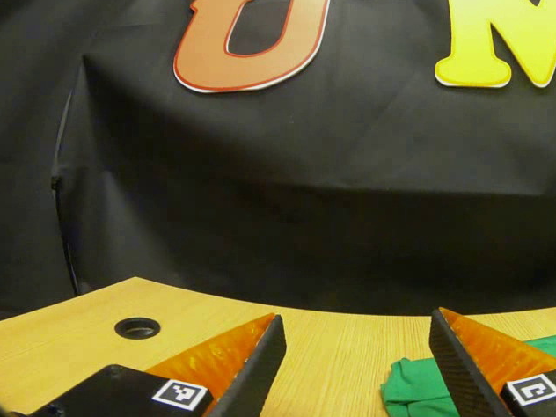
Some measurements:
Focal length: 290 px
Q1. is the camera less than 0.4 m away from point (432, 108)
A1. yes

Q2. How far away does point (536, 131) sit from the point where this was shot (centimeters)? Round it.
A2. Looks like 25 cm.

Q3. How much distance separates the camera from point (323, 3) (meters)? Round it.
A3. That's 0.33 m.

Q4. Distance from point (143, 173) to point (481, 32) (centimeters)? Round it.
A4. Somewhere around 61 cm.

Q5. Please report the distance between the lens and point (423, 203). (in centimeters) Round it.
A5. Roughly 33 cm.

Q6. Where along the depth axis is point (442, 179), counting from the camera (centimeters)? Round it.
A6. The camera is 31 cm from point (442, 179).

